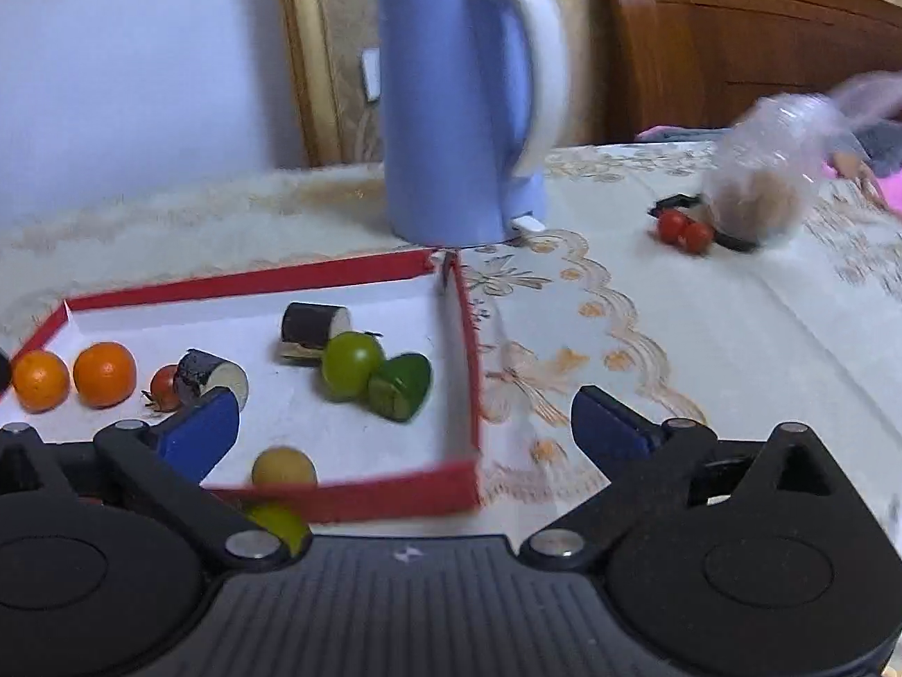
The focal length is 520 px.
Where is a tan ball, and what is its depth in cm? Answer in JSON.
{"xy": [285, 469], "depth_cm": 21.0}
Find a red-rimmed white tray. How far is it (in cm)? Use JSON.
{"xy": [244, 281], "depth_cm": 36.5}
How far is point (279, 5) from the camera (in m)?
0.840
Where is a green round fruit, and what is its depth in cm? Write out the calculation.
Pixel: (351, 362)
Edges: (329, 397), (366, 333)
Apparent span = sqrt((366 - 329)^2 + (397 - 333)^2) = 74 px
Real span ≈ 4.1 cm
Distance = focal length * real span / apparent span = 520 * 4.1 / 74 = 28.8 cm
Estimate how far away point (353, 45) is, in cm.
89.1
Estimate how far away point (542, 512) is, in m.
0.200
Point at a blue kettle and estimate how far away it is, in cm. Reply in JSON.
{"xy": [466, 103], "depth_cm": 39.3}
